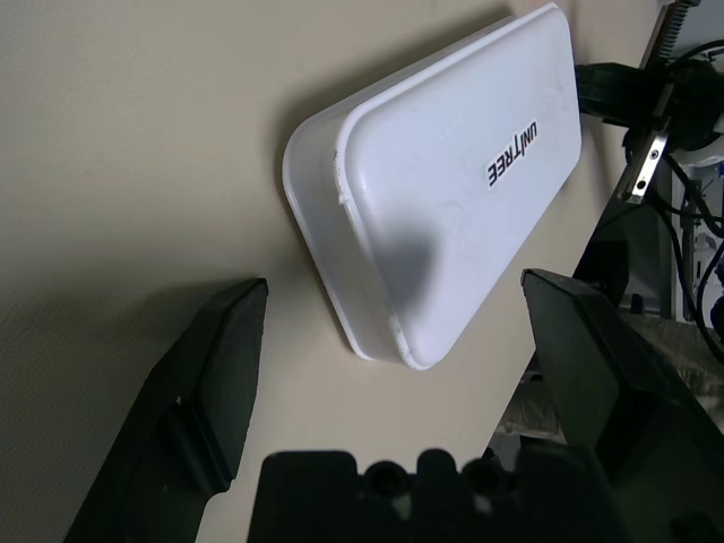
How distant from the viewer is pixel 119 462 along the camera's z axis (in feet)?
0.224

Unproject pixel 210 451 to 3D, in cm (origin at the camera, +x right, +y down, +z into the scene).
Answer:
(-3.0, 3.4, 8.5)

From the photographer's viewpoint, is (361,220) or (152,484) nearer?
(152,484)

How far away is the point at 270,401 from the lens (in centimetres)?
13.6

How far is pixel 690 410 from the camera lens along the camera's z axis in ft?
0.238

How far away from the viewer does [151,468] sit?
0.072 m

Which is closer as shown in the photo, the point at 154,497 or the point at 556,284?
the point at 154,497

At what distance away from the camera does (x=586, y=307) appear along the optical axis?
96 mm

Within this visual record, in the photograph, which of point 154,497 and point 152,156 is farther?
point 152,156

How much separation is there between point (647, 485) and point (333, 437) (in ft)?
0.340

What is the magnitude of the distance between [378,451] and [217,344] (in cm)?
10.8

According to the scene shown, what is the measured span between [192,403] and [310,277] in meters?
0.069

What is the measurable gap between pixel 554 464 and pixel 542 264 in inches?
10.05

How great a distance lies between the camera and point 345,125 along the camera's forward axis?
114 mm

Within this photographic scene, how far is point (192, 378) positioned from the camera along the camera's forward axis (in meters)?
0.082

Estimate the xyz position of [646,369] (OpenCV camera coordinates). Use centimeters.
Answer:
(5.1, 1.7, 8.0)

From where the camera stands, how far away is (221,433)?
8.8 centimetres

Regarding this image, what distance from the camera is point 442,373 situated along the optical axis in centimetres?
20.9

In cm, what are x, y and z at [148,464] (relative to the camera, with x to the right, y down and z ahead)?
(-3.5, 3.1, 7.1)

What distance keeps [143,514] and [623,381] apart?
3.27 inches

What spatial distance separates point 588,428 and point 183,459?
0.258 feet
